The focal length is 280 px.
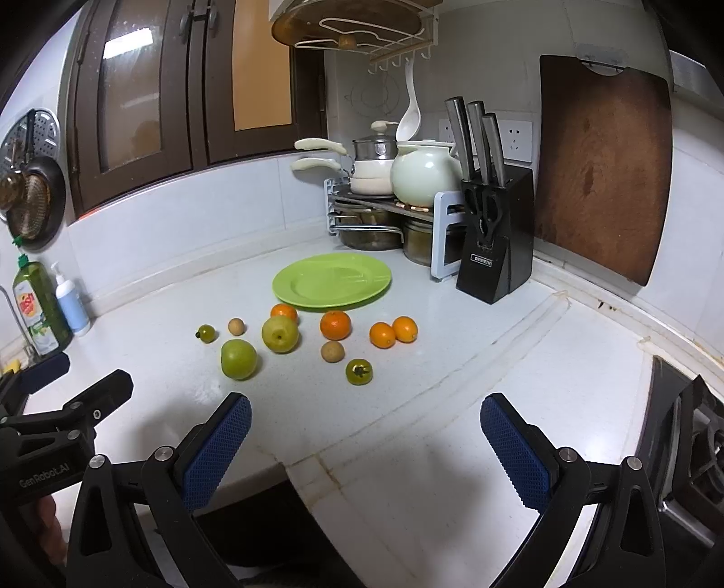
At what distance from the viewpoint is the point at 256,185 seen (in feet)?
2.019

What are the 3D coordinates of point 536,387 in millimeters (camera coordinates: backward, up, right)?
(-283, -93, 205)

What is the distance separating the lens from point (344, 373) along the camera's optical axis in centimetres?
32.6

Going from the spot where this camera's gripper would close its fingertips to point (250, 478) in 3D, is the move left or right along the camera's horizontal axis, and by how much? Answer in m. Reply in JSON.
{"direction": "left", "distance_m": 0.108}

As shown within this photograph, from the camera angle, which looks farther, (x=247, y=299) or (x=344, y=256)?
(x=344, y=256)

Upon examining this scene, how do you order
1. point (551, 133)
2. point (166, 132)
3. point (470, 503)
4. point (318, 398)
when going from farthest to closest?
point (166, 132) > point (551, 133) > point (318, 398) > point (470, 503)

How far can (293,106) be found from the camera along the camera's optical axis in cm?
62.1

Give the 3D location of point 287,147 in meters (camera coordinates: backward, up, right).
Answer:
(-0.666, 0.458, -0.222)

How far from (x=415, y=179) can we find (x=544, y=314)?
329 mm

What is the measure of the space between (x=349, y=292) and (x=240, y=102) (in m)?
0.610

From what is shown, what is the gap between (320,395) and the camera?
29.8cm

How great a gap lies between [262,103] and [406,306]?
675 millimetres

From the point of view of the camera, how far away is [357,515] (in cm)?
18.2

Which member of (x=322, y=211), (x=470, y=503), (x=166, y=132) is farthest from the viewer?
(x=322, y=211)

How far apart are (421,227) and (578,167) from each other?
34.2 centimetres

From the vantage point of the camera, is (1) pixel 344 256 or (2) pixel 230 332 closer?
(2) pixel 230 332

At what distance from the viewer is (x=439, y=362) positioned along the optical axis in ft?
1.095

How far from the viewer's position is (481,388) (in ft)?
0.961

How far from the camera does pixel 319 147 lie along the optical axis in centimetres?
58.7

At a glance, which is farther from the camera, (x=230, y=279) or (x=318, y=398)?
(x=230, y=279)

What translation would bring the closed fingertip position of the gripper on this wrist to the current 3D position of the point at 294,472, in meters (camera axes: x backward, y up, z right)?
(-0.087, -0.110, -0.066)

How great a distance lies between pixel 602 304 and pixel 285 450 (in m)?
0.578

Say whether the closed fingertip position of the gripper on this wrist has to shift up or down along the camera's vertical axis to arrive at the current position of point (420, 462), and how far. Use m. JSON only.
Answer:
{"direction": "down", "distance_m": 0.100}

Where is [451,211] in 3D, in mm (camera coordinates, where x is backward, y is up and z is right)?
(-463, 178, 153)

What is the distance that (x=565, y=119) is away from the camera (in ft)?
1.016

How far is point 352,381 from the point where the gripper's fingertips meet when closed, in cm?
18.1

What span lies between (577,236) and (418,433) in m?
0.445
